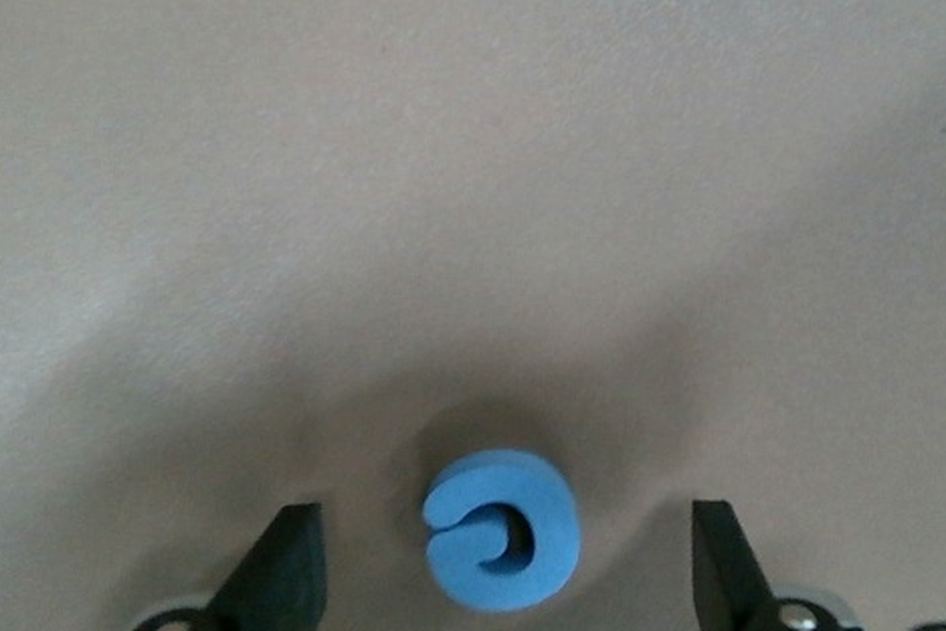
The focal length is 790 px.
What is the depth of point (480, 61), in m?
0.153
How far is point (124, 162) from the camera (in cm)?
15.7
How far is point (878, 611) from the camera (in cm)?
16.8
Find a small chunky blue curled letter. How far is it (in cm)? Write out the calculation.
Location: (498, 508)
Edge pixels: (494, 449), (509, 609)
Apparent span = √((509 - 494)² + (609 - 449)²) = 161 px
True span ≈ 3.2 cm
Distance from the camera = focal length × true span / apparent span = 790 × 3.2 / 161 = 15.7 cm
